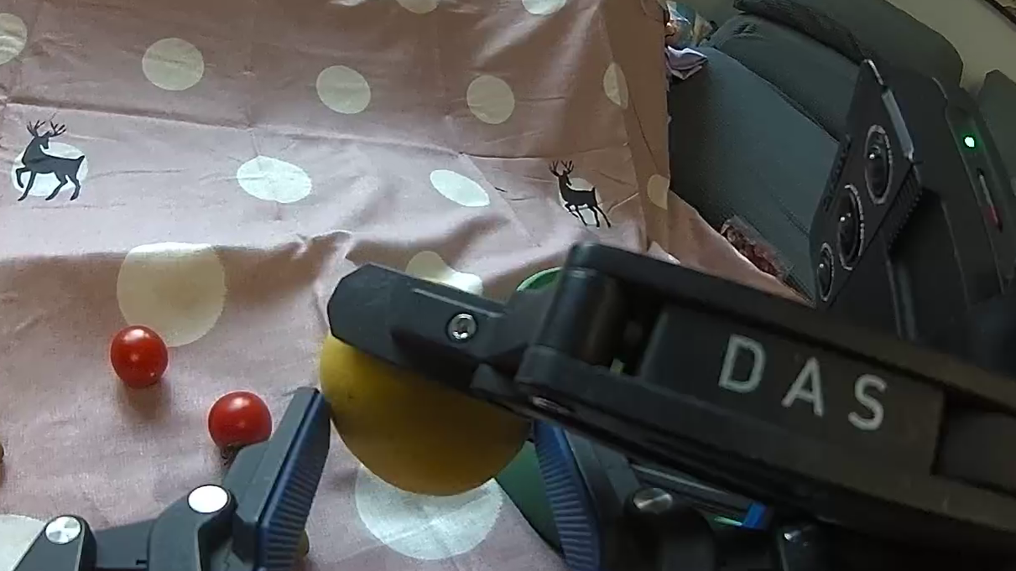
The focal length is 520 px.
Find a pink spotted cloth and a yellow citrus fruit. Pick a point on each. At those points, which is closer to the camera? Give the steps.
Pink spotted cloth: at (278, 111), depth ≈ 50.5 cm
Yellow citrus fruit: at (431, 440), depth ≈ 10.6 cm
Depths: 10.6 < 50.5
Answer: yellow citrus fruit
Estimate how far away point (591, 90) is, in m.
0.663
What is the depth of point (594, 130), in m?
0.669
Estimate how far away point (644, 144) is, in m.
0.719
